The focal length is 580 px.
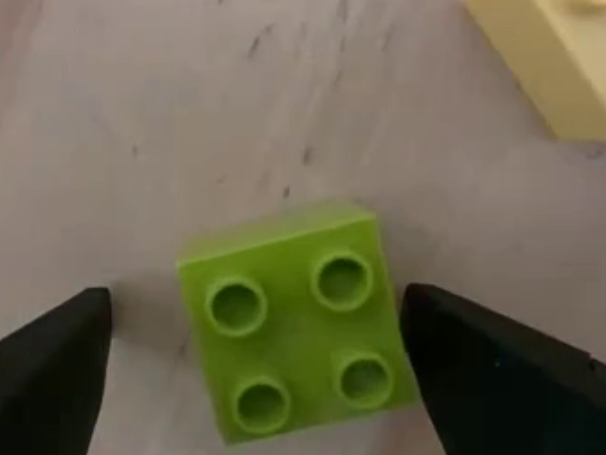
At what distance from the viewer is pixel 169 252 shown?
0.335ft

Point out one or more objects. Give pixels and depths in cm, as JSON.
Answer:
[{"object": "small green block", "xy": [297, 319], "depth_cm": 8.5}]

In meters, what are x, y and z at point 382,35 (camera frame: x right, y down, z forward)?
(0.013, -0.033, 0.101)

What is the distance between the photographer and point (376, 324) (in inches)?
3.43

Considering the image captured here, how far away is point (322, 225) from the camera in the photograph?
0.282 feet

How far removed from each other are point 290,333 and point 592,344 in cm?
6.3

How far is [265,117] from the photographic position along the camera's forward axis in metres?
0.100

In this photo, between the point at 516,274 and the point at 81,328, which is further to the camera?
the point at 516,274

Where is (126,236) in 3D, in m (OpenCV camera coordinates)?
(-0.031, 0.002, 0.100)

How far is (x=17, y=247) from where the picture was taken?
3.86 inches

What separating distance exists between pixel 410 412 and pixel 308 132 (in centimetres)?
5.6

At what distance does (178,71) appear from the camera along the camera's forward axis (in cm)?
9.7

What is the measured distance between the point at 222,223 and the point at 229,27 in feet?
0.110

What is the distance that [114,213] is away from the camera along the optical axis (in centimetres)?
9.9

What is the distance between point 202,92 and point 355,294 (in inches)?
1.68

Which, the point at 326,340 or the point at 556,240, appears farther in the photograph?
the point at 556,240

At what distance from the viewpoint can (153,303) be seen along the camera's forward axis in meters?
0.103
